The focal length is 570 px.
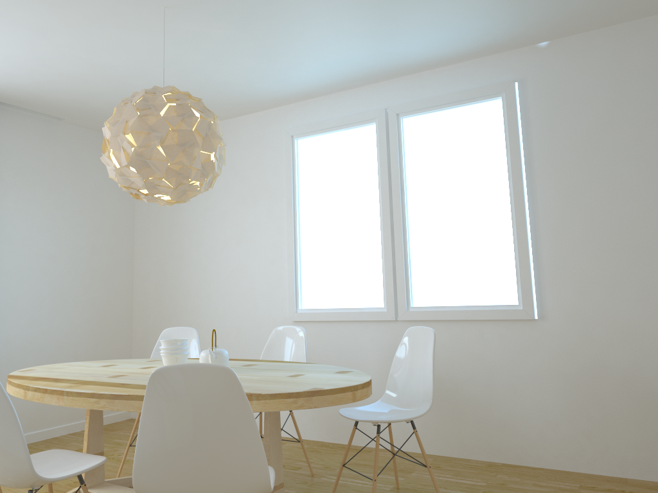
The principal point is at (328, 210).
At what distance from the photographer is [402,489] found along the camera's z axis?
10.5ft

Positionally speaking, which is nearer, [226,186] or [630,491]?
[630,491]

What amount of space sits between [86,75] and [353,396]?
3.07 m

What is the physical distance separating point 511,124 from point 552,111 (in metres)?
0.26

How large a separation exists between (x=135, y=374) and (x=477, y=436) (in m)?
2.22

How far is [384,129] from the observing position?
4261 mm

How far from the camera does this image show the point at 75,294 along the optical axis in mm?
5025

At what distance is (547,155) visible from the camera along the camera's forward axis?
368 centimetres

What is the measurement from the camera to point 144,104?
281 centimetres

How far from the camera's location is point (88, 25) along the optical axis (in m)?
3.33

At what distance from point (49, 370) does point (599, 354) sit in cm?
317

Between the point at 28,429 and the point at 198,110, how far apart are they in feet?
10.8

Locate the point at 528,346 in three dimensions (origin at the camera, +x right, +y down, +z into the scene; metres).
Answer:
(1.27, 0.86, 3.61)

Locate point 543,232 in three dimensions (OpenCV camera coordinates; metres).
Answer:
(1.37, 0.14, 3.64)

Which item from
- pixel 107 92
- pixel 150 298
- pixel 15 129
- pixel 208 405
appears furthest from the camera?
pixel 150 298

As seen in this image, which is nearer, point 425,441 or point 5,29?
point 5,29

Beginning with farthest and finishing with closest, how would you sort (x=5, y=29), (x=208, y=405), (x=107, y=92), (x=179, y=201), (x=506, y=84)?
(x=107, y=92), (x=506, y=84), (x=5, y=29), (x=179, y=201), (x=208, y=405)

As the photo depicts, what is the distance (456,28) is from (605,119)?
1.08 meters

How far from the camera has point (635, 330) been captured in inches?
130

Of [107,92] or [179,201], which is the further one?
[107,92]

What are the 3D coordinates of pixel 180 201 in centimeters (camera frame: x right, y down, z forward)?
(-79, -5, 304)

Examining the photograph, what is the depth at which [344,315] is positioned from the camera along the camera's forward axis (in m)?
4.27

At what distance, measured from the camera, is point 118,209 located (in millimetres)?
5514
